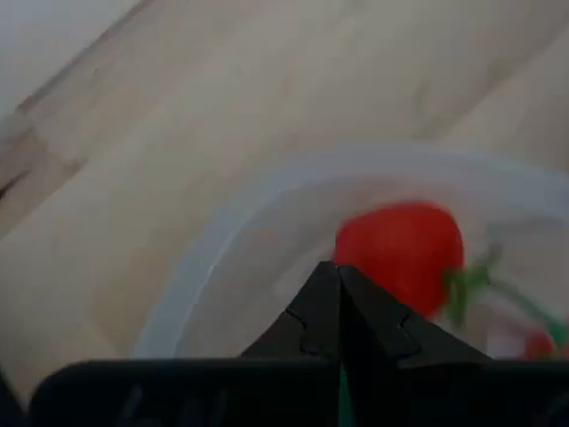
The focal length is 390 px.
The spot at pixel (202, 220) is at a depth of 161 mm.
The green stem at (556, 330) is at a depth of 130 mm.
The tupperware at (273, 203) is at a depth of 157 mm.
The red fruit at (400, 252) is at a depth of 117 mm.
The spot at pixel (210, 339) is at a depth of 153 mm.
